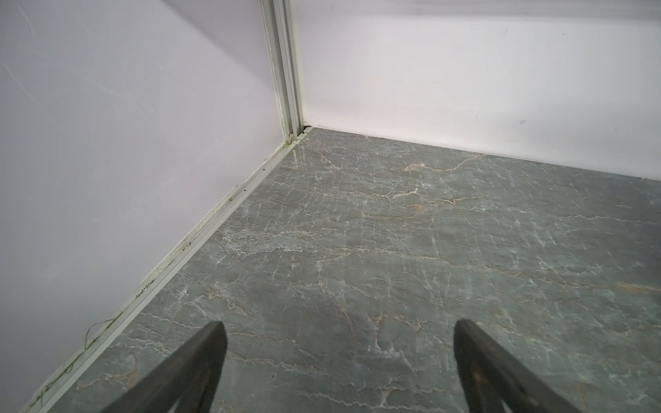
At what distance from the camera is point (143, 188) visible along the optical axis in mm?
263

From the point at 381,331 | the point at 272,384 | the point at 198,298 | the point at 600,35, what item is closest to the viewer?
the point at 272,384

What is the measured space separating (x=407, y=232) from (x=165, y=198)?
0.30 metres

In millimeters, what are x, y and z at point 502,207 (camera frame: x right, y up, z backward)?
(207, -4, -287)

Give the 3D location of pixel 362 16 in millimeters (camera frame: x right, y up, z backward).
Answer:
(42, 270, -358)

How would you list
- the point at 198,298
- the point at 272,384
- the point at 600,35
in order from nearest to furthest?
1. the point at 272,384
2. the point at 198,298
3. the point at 600,35

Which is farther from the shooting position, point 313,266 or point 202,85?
point 202,85

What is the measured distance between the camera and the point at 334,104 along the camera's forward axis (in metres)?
0.46

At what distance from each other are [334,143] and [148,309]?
0.33 metres

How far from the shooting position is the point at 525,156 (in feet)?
1.28

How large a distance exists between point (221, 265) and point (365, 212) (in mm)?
172

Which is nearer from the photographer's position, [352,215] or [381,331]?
[381,331]

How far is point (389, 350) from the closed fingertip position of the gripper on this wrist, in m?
0.11

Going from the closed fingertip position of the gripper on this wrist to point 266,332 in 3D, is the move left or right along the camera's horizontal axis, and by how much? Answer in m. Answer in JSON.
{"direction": "left", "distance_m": 0.056}

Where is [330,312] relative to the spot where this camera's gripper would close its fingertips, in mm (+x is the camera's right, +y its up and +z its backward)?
(-3, -39, -111)

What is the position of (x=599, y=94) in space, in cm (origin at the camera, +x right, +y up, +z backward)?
(35.8, 13.7, -31.3)

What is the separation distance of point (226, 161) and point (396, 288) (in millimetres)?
303

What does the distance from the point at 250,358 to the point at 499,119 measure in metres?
0.45

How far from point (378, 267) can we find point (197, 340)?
181 mm

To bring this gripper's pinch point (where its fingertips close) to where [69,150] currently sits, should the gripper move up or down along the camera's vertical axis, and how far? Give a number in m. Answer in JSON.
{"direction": "up", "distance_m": 0.094}

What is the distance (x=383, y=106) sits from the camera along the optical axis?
425 mm

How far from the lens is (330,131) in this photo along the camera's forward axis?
0.45 metres

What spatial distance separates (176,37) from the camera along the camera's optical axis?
0.26m

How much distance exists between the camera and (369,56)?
1.266 feet

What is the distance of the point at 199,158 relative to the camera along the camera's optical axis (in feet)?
1.05

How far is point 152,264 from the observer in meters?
0.29

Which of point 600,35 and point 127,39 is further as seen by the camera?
point 600,35
